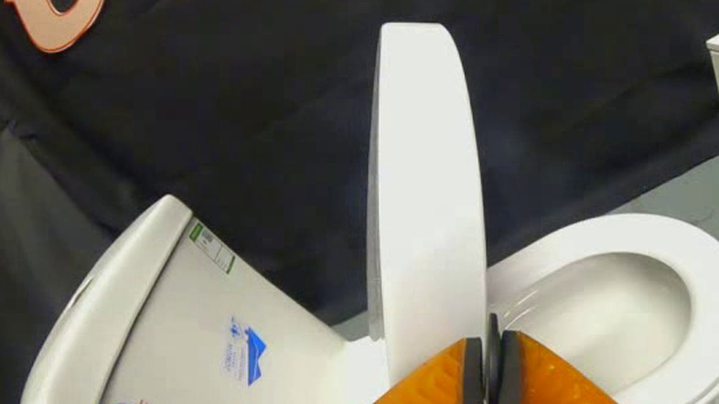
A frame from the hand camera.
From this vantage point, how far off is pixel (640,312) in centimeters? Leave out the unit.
45.6

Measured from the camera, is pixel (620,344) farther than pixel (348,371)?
nope

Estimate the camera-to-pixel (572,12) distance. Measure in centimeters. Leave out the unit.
83.2

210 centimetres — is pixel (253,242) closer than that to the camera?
yep

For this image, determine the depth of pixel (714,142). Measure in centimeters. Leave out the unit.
99.8

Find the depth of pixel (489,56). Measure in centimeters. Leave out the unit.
90.4

